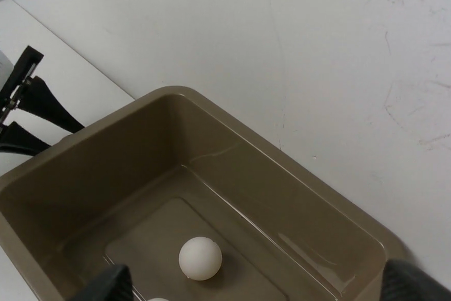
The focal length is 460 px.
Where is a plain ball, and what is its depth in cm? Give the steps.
Position in the image: (201, 255)
Edges: (184, 274), (215, 243)
Size in the image = √((215 - 184)² + (274 - 243)²) = 44 px
Physical size ≈ 3.9 cm
Depth = focal length × physical size / size in the image = 460 × 3.9 / 44 = 40.8 cm
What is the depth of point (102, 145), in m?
0.45
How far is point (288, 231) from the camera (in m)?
0.45
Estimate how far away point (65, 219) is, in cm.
46.6
